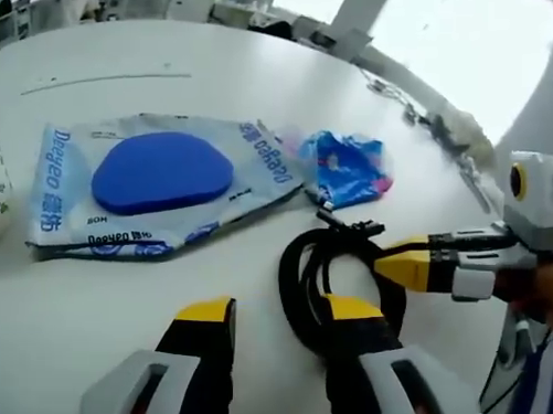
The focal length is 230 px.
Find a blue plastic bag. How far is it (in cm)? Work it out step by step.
Position in the image: (344, 176)
Endpoints: (337, 135), (353, 204)
Apparent size = √((353 - 337)² + (204 - 135)²) = 71 px
Real size ≈ 7.2 cm
Depth = focal length × real size / apparent size = 230 × 7.2 / 71 = 23.3 cm
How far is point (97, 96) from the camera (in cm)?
20.8
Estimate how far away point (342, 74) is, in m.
0.72
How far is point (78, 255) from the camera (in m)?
0.11
